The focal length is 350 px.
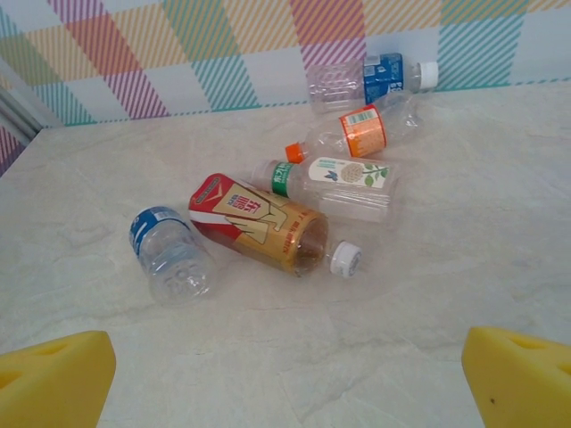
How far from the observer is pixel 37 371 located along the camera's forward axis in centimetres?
6.8

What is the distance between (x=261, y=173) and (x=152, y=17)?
29.4 centimetres

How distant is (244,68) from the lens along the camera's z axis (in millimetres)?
520

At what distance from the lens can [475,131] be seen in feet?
1.34

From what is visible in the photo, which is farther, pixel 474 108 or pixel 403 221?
pixel 474 108

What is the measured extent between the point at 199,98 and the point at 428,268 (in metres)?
0.45

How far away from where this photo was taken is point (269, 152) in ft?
1.57

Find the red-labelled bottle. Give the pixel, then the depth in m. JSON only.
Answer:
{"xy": [259, 234], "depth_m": 0.327}

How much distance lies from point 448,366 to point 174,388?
9.40 inches

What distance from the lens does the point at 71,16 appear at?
511 millimetres

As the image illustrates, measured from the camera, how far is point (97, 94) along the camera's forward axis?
62.5 cm

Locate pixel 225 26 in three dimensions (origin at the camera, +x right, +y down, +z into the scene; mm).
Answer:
(-76, -257, 474)

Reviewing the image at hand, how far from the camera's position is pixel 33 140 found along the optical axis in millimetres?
683

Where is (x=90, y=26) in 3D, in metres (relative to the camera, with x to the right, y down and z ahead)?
(-0.284, -0.281, 0.516)

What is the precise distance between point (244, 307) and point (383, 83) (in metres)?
0.31

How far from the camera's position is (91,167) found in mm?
574

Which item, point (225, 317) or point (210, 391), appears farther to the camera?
point (225, 317)
